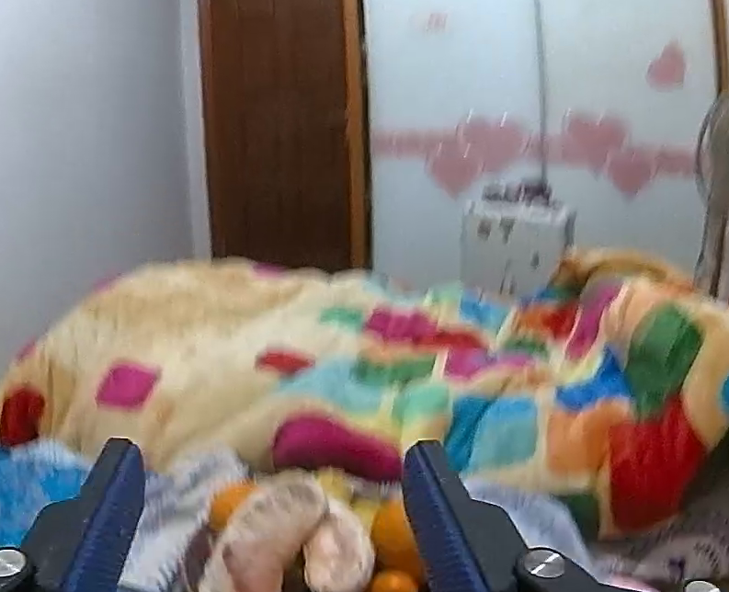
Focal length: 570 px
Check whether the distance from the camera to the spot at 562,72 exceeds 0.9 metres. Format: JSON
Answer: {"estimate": true}
